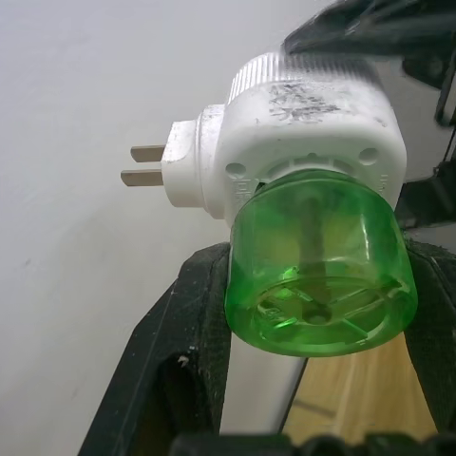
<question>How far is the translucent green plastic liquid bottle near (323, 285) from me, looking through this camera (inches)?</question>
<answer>2.8 inches.</answer>
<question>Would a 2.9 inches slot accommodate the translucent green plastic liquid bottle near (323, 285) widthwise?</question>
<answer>Yes.</answer>
